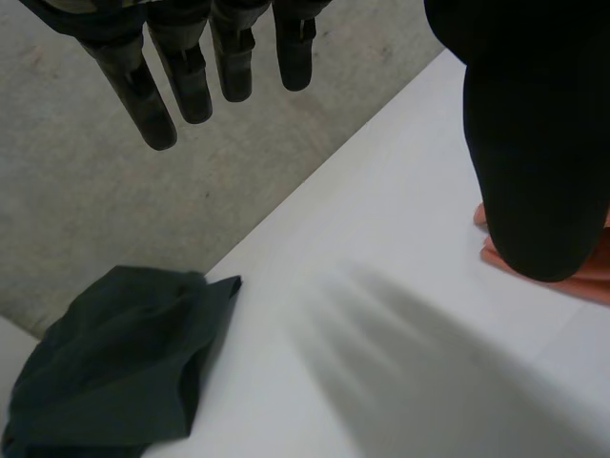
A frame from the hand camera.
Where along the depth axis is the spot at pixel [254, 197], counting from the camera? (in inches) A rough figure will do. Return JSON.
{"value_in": 26}

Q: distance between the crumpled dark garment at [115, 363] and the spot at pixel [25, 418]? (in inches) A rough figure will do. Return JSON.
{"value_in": 3}

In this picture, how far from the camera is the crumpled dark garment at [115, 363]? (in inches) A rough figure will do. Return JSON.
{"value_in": 15}

